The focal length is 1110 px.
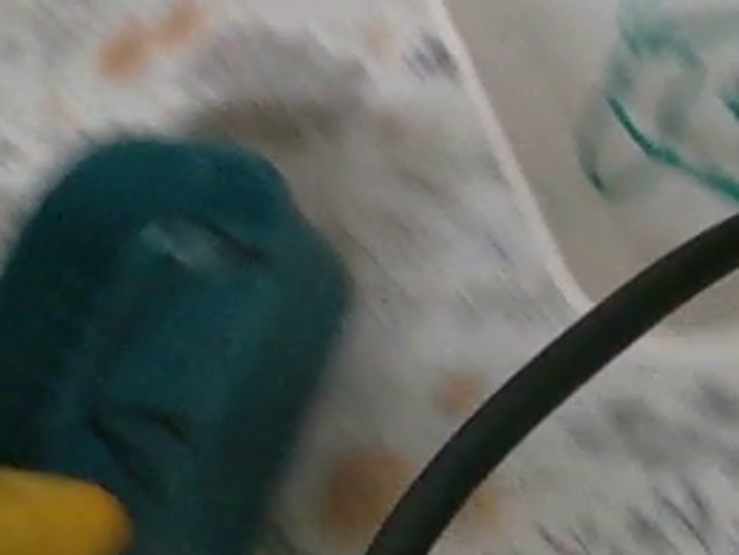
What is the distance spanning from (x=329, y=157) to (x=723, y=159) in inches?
6.98

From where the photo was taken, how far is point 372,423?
1.398ft

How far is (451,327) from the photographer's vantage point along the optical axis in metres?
0.425

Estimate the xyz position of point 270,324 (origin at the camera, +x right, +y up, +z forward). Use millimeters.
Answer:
(-36, -17, 399)

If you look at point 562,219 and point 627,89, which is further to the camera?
point 627,89

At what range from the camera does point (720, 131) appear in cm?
39.8

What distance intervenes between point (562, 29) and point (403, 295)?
0.125 metres

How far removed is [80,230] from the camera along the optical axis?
50.7 cm

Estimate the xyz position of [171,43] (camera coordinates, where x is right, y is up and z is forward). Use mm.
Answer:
(-109, 129, 600)

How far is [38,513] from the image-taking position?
0.294 metres

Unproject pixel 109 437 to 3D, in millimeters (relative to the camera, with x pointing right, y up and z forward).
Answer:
(-117, -71, 492)

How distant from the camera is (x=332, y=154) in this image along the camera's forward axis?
1.638ft

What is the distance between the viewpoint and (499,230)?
17.02 inches

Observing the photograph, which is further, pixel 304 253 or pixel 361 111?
pixel 361 111

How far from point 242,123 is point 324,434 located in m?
0.179

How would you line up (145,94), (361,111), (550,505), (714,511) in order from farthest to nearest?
(145,94), (361,111), (550,505), (714,511)

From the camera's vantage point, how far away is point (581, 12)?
0.451 metres

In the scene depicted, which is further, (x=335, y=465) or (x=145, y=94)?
(x=145, y=94)

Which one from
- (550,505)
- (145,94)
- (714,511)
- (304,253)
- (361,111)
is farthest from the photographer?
(145,94)

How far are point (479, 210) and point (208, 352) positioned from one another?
0.135m

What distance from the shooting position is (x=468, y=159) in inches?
17.96

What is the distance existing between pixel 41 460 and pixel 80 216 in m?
0.115

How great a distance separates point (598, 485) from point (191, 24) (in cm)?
35.4
